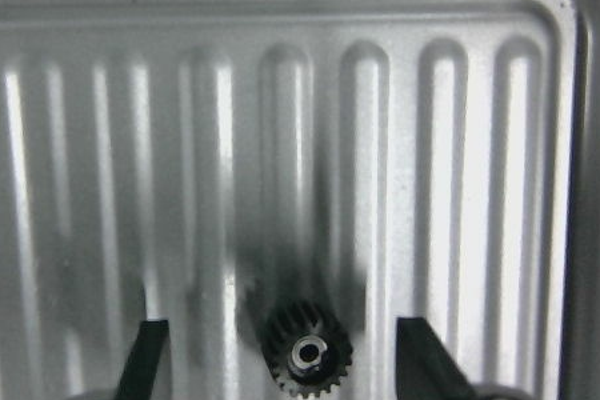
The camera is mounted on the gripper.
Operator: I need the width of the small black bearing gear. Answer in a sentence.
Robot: The small black bearing gear has a width of 2.2 cm.
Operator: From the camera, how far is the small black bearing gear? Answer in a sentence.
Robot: The small black bearing gear appears at a camera distance of 15.7 cm.
